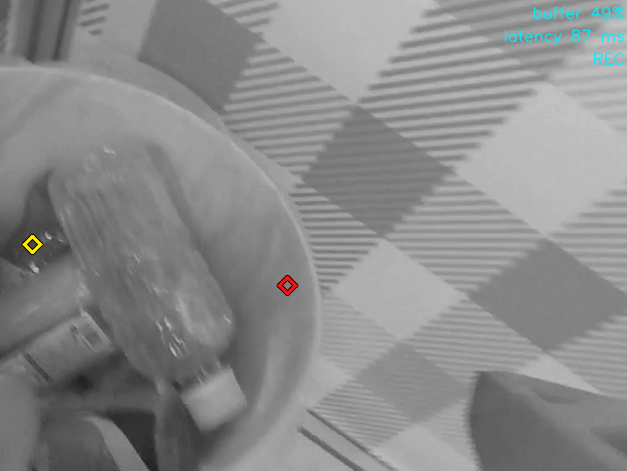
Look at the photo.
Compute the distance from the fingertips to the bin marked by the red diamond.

9.0 inches

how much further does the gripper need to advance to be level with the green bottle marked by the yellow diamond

9.0 inches

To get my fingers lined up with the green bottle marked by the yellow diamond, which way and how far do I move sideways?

left 5.7 inches

